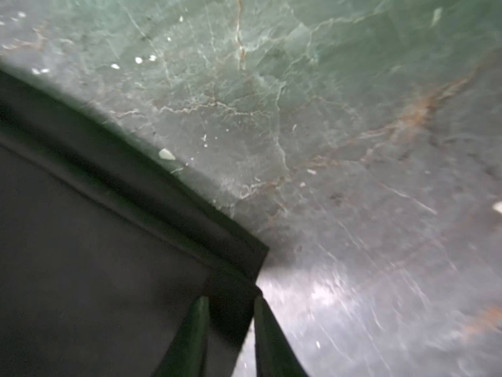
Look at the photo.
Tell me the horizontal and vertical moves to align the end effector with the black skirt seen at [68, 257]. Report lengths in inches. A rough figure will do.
left by 4 inches; up by 0 inches
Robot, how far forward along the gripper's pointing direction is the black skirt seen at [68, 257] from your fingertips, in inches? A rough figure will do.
about 1 inch
